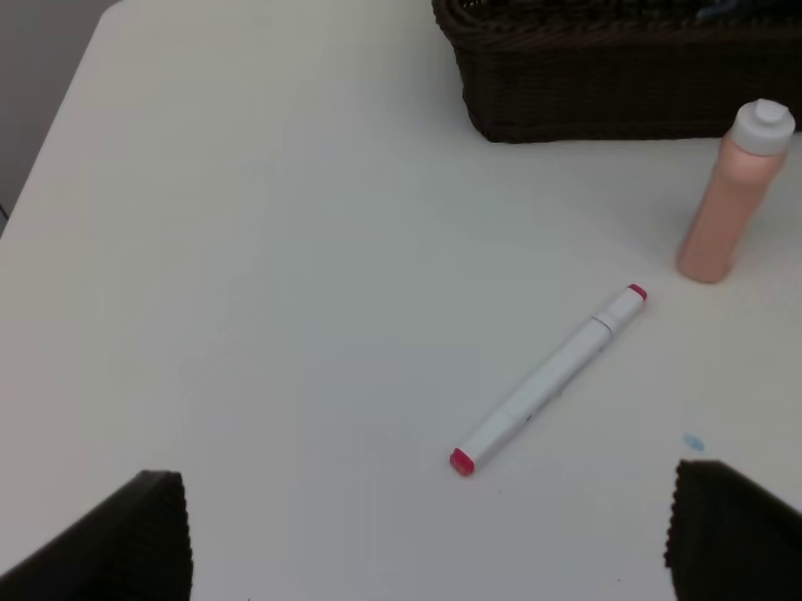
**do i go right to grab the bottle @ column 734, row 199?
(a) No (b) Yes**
b

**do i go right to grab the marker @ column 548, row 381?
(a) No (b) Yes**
b

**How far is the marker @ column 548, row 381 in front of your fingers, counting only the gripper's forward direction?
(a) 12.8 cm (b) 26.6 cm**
b

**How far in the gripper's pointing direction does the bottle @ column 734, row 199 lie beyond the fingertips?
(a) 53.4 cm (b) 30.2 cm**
b

